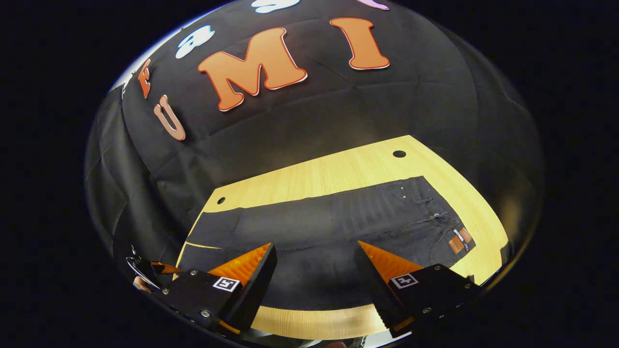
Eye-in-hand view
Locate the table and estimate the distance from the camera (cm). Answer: (338,169), 57 centimetres
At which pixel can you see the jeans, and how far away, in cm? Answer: (329,227), 36 centimetres
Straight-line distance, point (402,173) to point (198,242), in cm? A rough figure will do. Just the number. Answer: 81
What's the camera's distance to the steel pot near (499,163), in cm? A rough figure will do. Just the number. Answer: Not found
